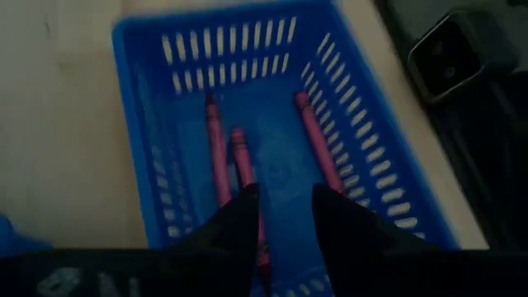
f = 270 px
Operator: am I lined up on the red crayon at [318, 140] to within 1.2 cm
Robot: nope
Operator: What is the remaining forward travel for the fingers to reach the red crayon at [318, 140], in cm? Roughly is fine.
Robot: roughly 6 cm
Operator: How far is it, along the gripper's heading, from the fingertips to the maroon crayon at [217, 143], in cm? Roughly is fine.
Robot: roughly 5 cm
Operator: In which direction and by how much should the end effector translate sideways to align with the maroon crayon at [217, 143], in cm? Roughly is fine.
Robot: left: 4 cm
